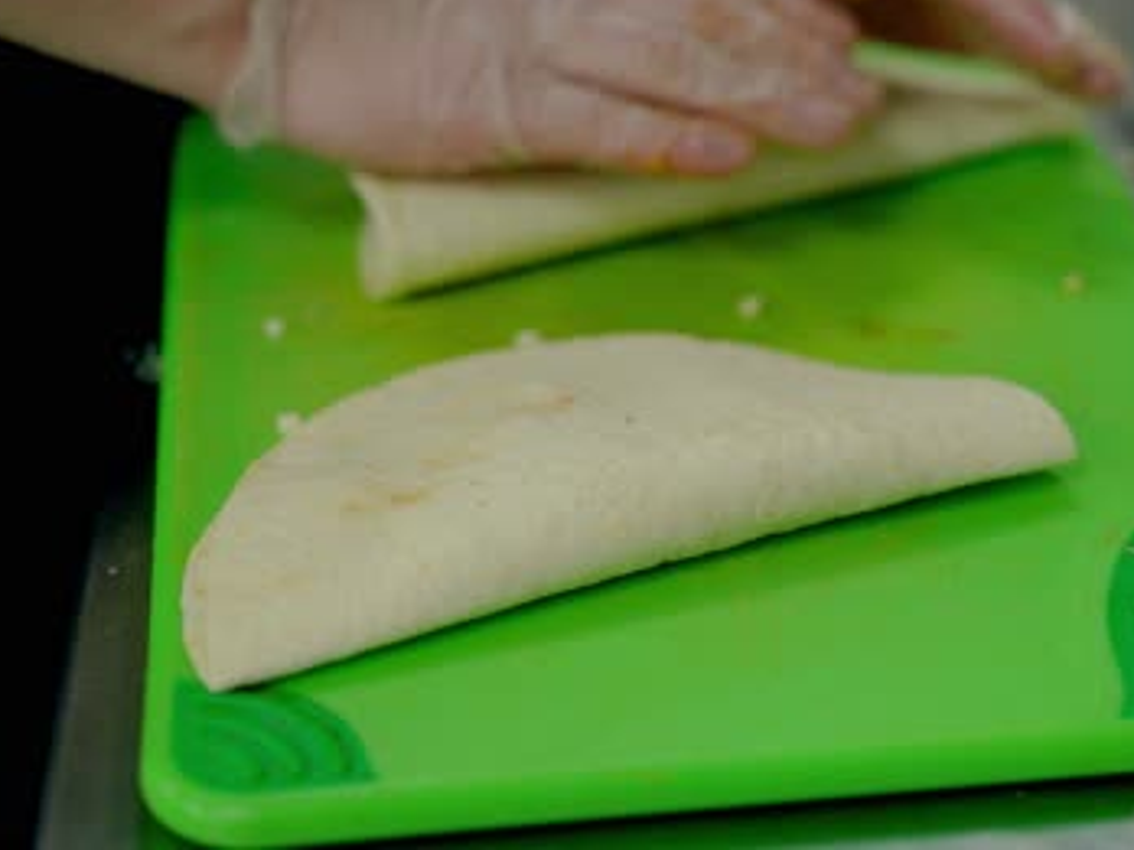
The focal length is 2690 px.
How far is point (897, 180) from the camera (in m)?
0.923
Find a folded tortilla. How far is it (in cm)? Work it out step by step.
Pixel: (568, 483)
Edge pixels: (190, 568), (1031, 392)
Apparent span = sqrt((1031 - 190)^2 + (568 - 392)^2) = 859 px
Actual span: about 23.5 cm
Depth = focal length * actual span / apparent span = 2690 * 23.5 / 859 = 73.6 cm
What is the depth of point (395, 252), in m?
0.837
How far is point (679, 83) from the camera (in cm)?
85.1
